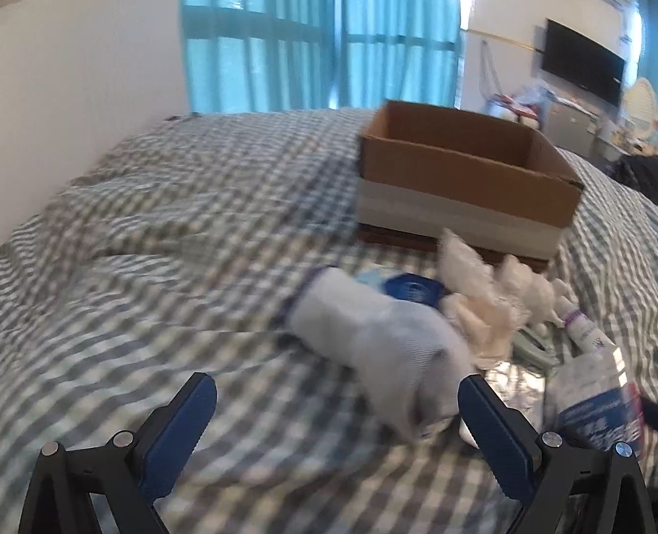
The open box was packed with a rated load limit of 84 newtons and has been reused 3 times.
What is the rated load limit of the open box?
The open box has a rated load limit of 84 newtons.
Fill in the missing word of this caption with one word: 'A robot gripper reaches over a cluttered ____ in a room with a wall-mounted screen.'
Bed
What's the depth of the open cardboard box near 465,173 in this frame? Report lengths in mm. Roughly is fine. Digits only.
222
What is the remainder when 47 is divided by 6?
The remainder is 5, because 6 times 7 is 42.
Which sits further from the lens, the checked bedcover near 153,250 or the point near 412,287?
checked bedcover
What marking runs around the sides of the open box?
A wide pale band runs around the sides of the box.
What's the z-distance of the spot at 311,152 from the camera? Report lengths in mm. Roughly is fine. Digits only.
445
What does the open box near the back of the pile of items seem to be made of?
Brown cardboard
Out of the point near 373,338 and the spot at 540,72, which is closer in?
point near 373,338
